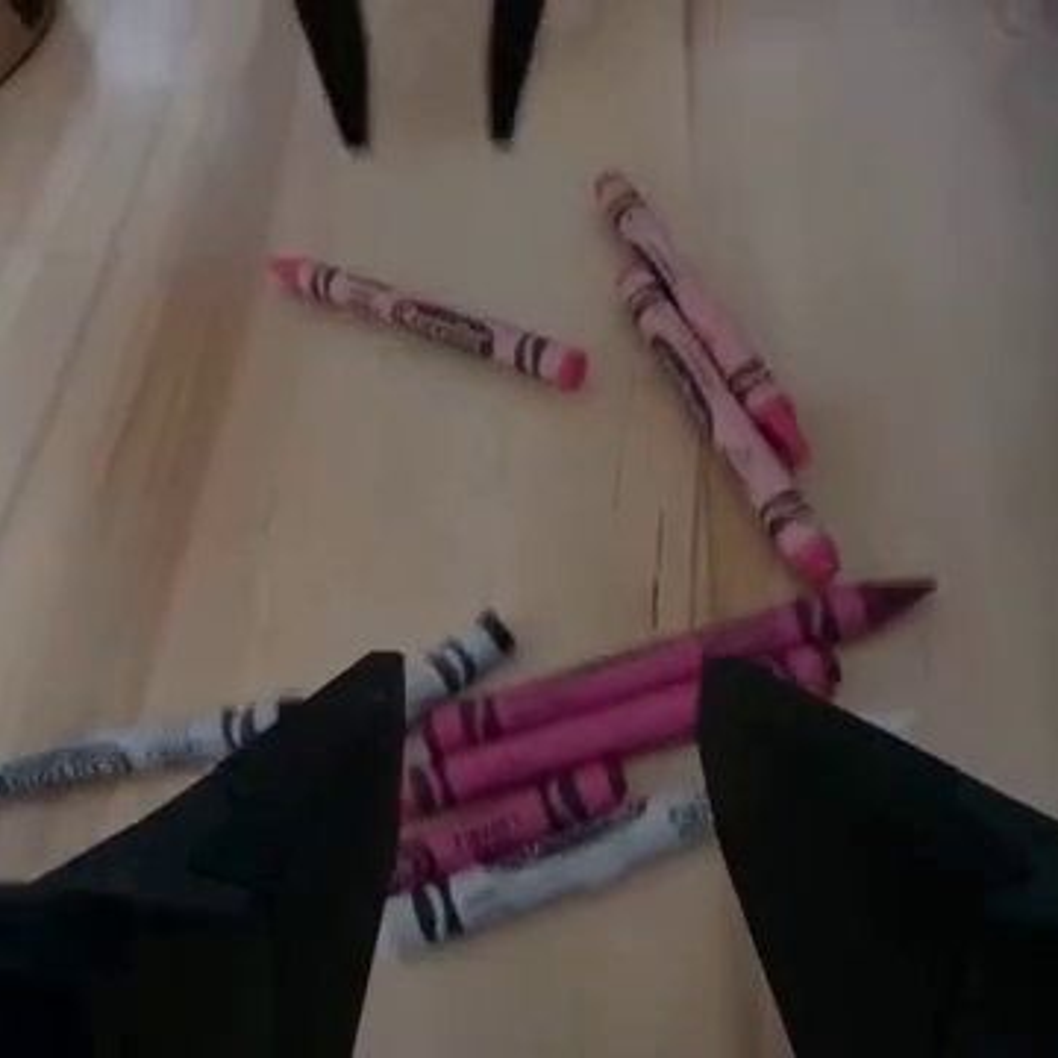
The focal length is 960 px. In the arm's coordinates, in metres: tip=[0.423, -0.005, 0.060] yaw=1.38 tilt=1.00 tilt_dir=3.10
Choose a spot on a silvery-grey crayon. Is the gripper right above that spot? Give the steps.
Silvery-grey crayon: pixel (151, 747)
Where the gripper would land: (609, 848)
Gap right in the picture ≈ -0.083 m
Gap up in the picture ≈ 0.025 m
Picture right, in the arm's axes = (cos(yaw), sin(yaw)) = (cos(1.38), sin(1.38)) = (0.190, 0.982)
Picture up, in the arm's axes = (-sin(yaw), cos(yaw)) = (-0.982, 0.190)
Move = gap right * picture right + gap up * picture up = -0.083 * (0.190, 0.982) + 0.025 * (-0.982, 0.190) = (-0.040, -0.077) m
Target = tip + move = (0.423, -0.005) + (-0.040, -0.077) = (0.383, -0.082) m
Distance to move = sqrt((-0.040)^2 + (-0.077)^2) = 0.087 m
Lined up (within 0.02 m)? 0.087 >= 0.02, so no
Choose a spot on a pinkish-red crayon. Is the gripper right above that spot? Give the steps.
Pinkish-red crayon: pixel (633, 218)
Where the gripper would land: (609, 848)
Gap right in the picture ≈ 0.019 m
Gap up in the picture ≈ 0.143 m
Picture right, in the arm's axes = (cos(yaw), sin(yaw)) = (cos(1.38), sin(1.38)) = (0.190, 0.982)
Picture up, in the arm's axes = (-sin(yaw), cos(yaw)) = (-0.982, 0.190)
Move = gap right * picture right + gap up * picture up = 0.019 * (0.190, 0.982) + 0.143 * (-0.982, 0.190) = (-0.137, 0.046) m
Target = tip + move = (0.423, -0.005) + (-0.137, 0.046) = (0.286, 0.041) m
Distance to move = sqrt((-0.137)^2 + 0.046^2) = 0.145 m
Lined up (within 0.02 m)? 0.145 >= 0.02, so no
